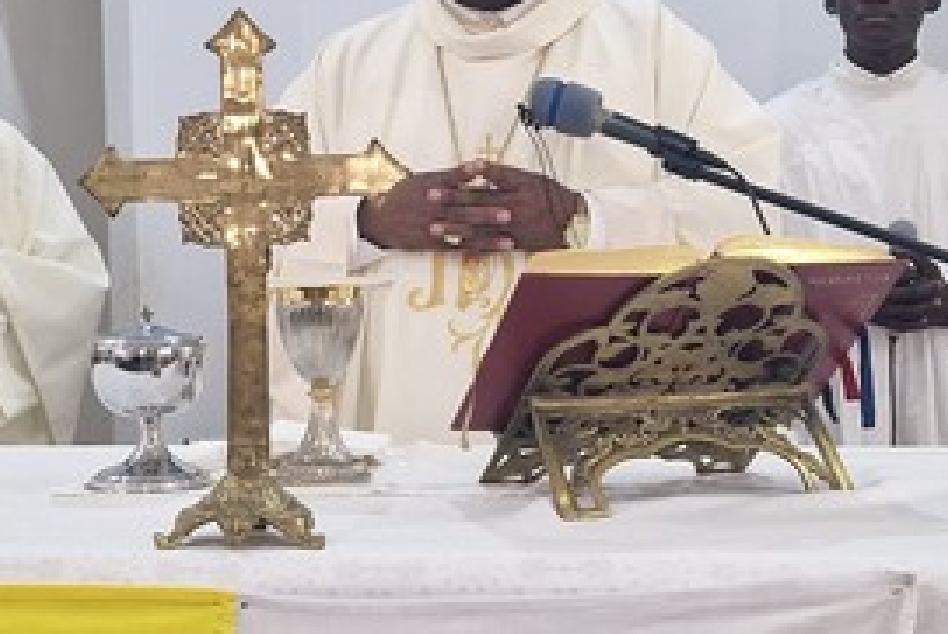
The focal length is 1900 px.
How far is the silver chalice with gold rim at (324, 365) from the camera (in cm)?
279.1
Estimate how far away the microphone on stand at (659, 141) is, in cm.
251.6
